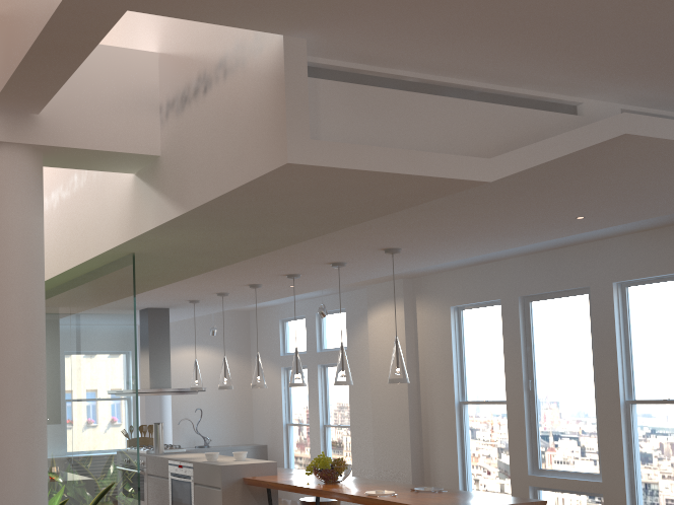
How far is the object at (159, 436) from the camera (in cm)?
1018.6
